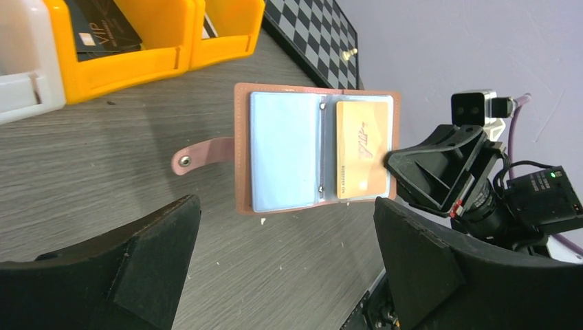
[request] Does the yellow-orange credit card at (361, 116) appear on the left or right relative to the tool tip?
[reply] right
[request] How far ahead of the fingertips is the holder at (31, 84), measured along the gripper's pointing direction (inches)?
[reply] ~3 inches
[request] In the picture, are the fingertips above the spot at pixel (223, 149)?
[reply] no
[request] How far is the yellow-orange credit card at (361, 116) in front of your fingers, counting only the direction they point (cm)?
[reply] ~12 centimeters
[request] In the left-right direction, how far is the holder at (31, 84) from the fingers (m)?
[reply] left 0.16 meters
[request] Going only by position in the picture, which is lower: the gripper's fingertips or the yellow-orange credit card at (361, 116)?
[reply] the gripper's fingertips
